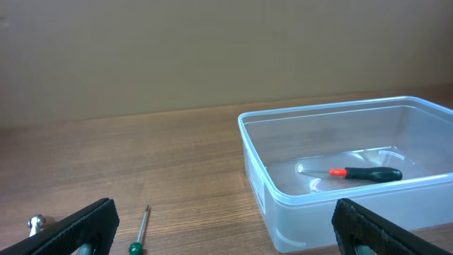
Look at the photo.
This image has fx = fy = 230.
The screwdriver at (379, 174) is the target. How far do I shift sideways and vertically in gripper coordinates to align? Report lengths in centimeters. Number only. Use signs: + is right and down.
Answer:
[22.7, 13.9]
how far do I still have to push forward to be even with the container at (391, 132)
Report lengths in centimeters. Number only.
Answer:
28.1
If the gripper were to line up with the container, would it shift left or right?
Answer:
right
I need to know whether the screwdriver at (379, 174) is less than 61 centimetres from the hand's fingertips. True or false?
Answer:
True.
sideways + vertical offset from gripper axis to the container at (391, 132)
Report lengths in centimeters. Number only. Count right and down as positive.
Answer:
[28.4, 10.7]
